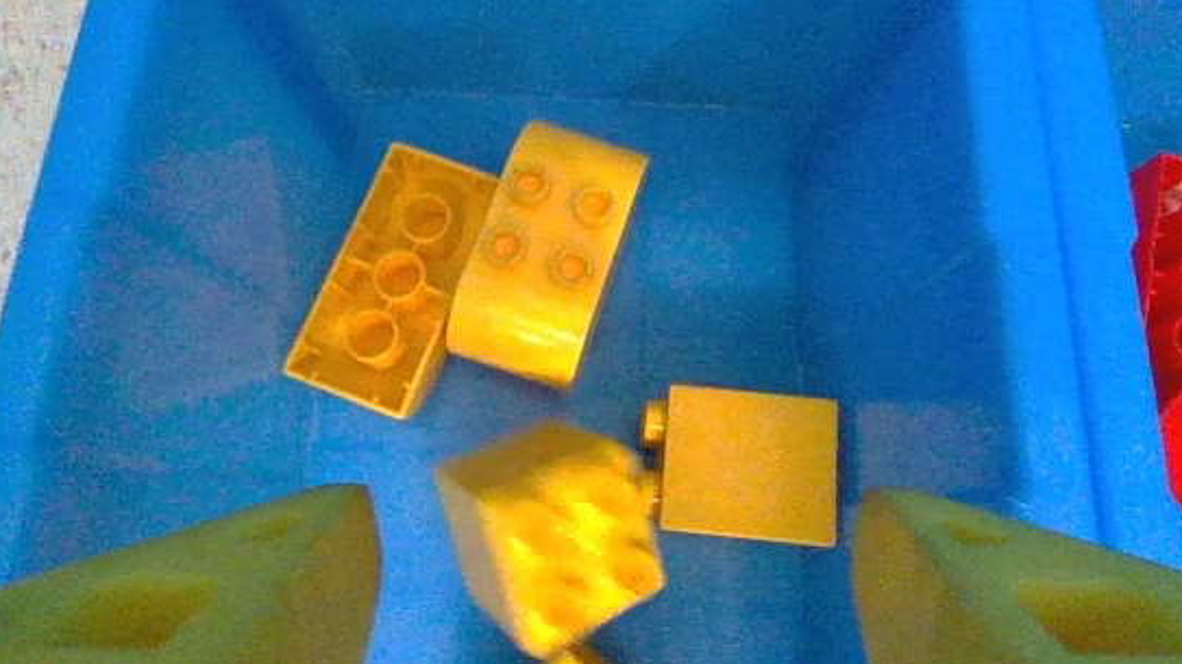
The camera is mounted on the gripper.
Dragging a cursor across the photo from the right edge to the left edge, which would it pass first, the yellow block seen at column 371, row 345 or the small yellow lego seen at column 747, row 458?

The small yellow lego.

After rotating the image a quarter turn to the left, would the yellow block seen at column 371, row 345 sit above or below the small yellow lego seen at column 747, row 458?

Below.

